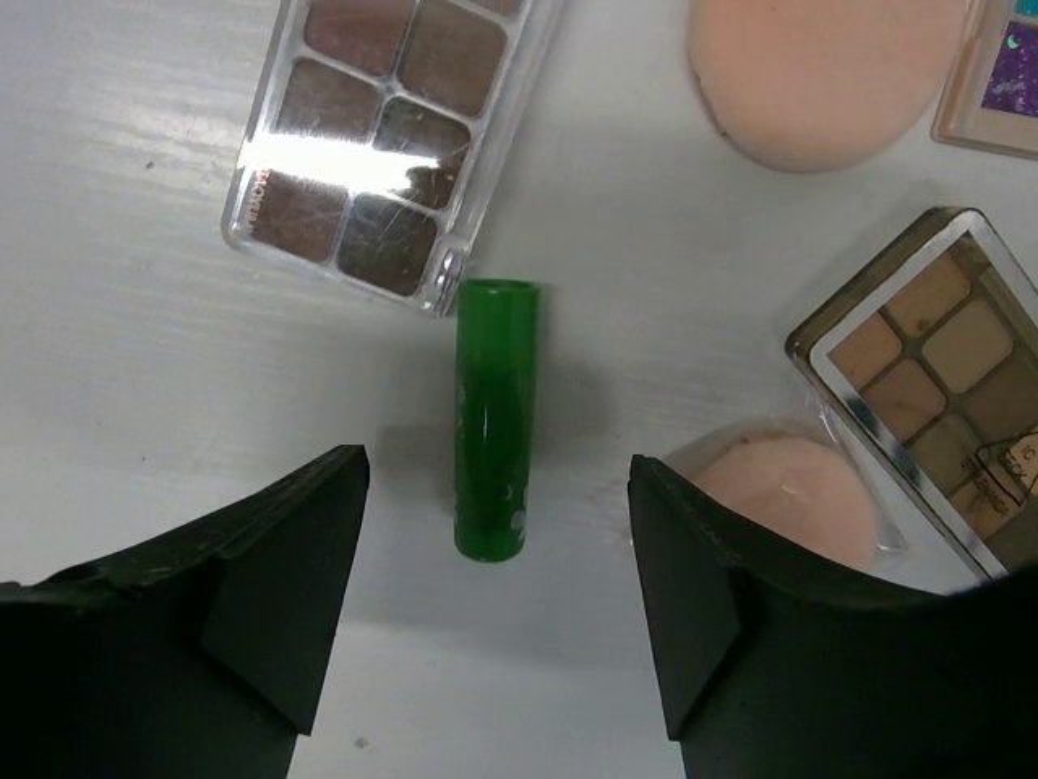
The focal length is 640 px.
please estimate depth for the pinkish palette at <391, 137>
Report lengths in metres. 0.139m.
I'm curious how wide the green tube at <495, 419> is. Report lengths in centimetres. 1.8cm.
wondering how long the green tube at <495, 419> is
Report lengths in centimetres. 6.8cm.
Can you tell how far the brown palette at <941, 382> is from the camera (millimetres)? 162mm.
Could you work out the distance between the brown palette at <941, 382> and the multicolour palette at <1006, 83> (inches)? 2.8in.
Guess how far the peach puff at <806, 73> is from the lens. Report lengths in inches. 5.5in.
